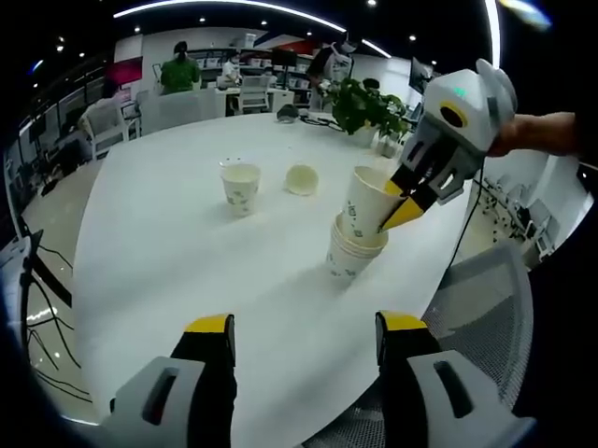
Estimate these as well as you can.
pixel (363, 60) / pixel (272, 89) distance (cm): 351.6
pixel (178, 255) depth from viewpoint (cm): 28.5
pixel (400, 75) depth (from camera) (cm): 353.8
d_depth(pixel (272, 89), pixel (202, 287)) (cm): 226.3
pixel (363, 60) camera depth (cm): 387.0
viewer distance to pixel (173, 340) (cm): 18.6
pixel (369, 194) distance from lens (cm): 20.0
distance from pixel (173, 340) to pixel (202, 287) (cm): 9.4
